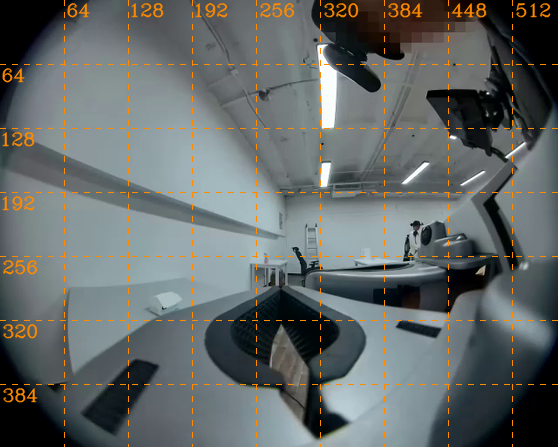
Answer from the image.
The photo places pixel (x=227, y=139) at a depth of 1.74 m.
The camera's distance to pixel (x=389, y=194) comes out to 3.69 m.
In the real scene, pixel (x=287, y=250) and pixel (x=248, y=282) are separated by 2.36 m, point to point.
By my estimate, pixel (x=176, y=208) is 1.17 m from the camera.
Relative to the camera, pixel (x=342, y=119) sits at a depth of 1.96 m.
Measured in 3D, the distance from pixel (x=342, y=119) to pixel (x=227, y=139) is 2.11 m.
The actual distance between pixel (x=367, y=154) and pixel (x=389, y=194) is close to 1.89 m.
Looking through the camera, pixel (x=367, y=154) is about 2.82 m away.
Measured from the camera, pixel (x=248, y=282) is 2.41 m away.
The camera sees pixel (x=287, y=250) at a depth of 4.59 m.
